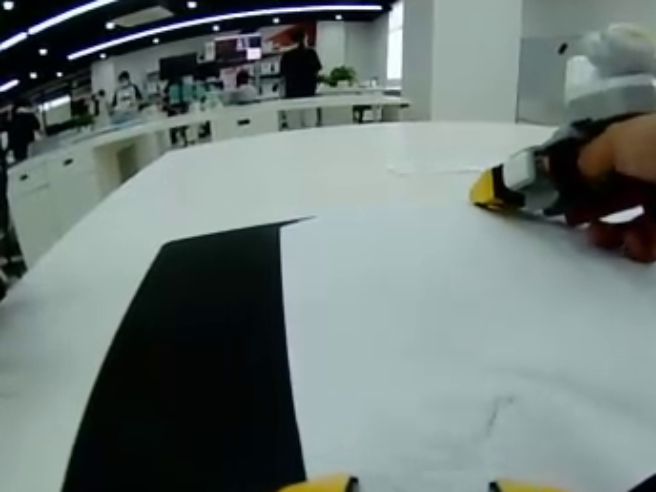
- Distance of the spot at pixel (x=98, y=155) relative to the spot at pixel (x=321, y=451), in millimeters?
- 2603 mm
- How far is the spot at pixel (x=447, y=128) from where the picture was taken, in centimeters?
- 91.0 cm
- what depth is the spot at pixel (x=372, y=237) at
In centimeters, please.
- 29.9 cm
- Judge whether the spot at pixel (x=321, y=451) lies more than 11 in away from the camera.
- no
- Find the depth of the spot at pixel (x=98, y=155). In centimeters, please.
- 218.1 cm
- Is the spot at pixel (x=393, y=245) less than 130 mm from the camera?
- no
